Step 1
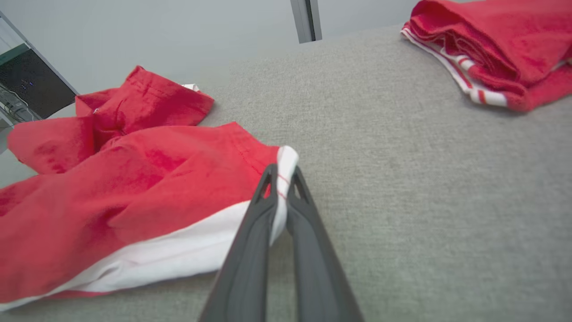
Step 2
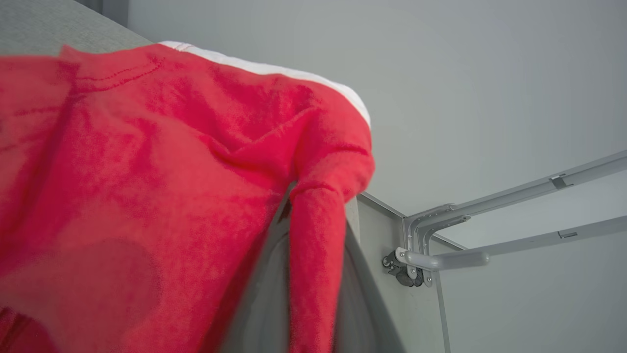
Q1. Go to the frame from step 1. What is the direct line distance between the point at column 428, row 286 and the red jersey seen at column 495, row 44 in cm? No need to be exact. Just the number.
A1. 17

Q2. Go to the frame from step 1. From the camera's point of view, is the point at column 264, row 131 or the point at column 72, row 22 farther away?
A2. point at column 72, row 22

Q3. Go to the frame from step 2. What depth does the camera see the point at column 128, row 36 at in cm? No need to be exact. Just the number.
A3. 21

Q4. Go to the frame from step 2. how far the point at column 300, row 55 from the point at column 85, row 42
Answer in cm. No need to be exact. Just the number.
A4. 35

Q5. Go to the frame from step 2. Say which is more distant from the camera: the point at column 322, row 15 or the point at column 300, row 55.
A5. point at column 300, row 55

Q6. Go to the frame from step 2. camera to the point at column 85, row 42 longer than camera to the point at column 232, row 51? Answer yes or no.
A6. no

